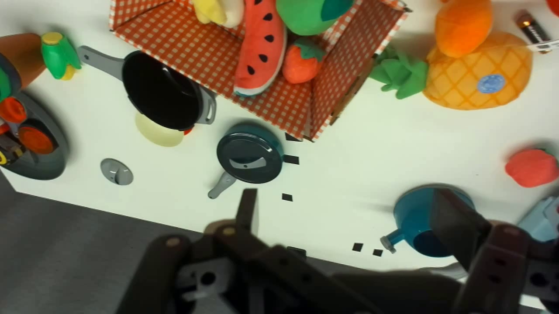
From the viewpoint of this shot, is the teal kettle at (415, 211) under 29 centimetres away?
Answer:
no
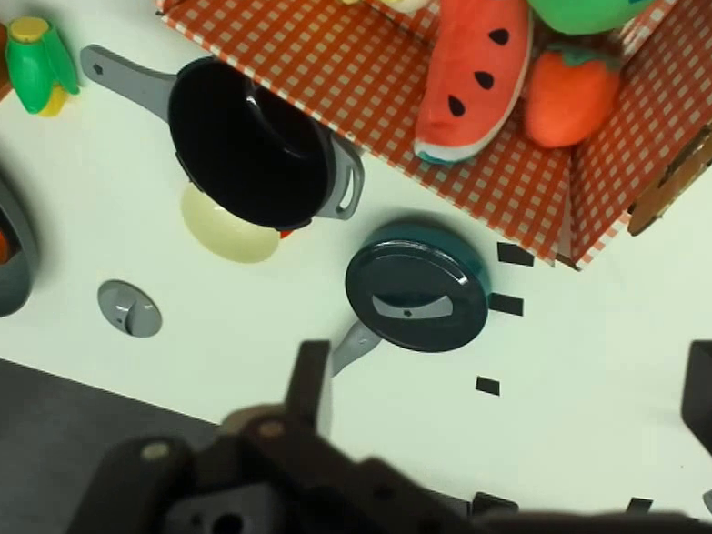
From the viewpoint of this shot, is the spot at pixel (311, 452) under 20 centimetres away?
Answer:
yes
